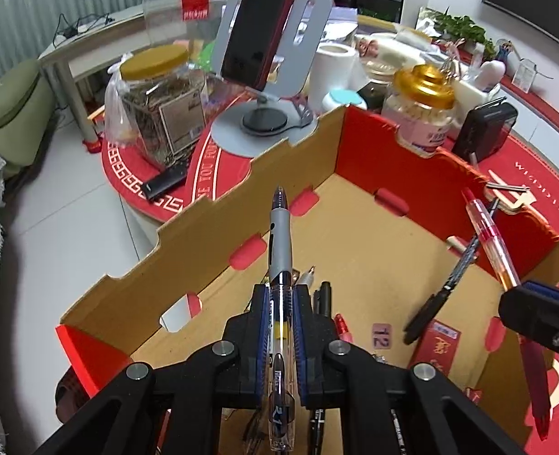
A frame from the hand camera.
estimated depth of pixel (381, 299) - 22 cm
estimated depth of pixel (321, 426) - 15 cm
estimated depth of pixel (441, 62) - 31 cm
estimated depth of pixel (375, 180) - 27 cm
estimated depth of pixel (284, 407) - 9 cm
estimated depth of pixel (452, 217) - 23 cm
